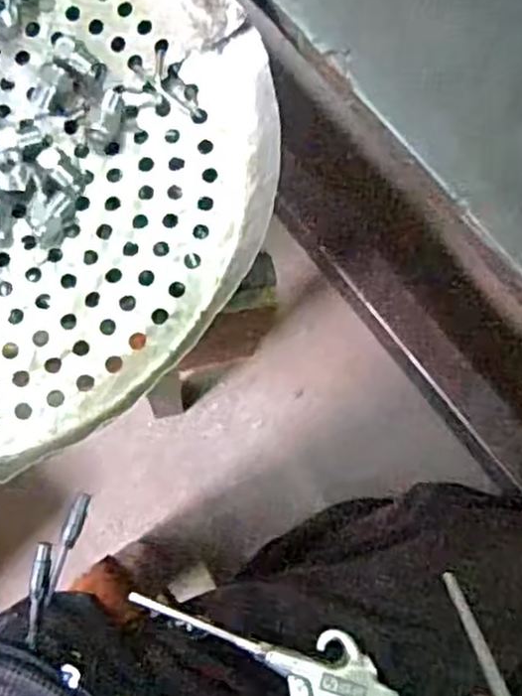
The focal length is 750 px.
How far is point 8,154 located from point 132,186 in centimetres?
8.1

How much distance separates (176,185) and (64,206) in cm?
7.3

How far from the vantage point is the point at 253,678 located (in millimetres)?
480

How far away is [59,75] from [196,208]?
128 millimetres

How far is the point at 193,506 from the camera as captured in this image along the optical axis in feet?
3.19

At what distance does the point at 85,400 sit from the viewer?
428 mm

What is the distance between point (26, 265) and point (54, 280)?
21mm

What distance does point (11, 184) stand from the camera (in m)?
0.45

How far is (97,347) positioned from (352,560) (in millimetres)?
280

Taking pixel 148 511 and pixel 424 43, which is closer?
pixel 424 43

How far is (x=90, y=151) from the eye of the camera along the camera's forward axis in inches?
18.90

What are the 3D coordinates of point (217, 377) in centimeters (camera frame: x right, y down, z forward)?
(-6.4, 3.9, 99.2)

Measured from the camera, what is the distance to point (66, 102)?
48.6 cm

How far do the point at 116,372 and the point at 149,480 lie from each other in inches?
21.80

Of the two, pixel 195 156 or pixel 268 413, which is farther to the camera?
pixel 268 413

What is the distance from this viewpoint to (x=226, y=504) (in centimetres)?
98.2

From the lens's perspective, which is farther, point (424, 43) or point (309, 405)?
point (309, 405)

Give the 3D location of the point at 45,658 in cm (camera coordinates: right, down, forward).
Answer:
(-13.4, 18.9, 44.3)

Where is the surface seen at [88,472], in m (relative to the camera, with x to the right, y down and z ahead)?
(-0.231, 0.163, 0.962)

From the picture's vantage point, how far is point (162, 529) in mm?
958

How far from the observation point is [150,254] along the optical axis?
459mm
